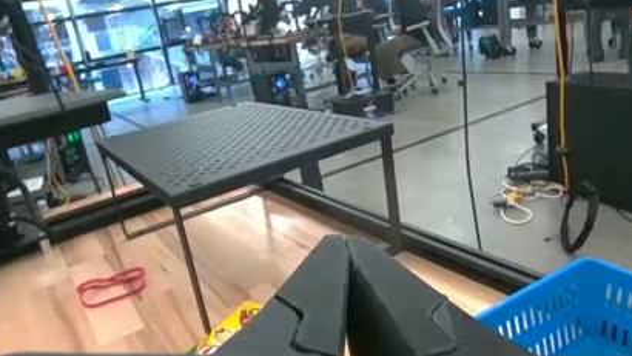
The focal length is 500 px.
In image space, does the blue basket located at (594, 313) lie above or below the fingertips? below
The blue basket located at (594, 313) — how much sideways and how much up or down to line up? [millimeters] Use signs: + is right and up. (+188, -155)
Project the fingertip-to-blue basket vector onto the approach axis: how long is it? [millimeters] 188
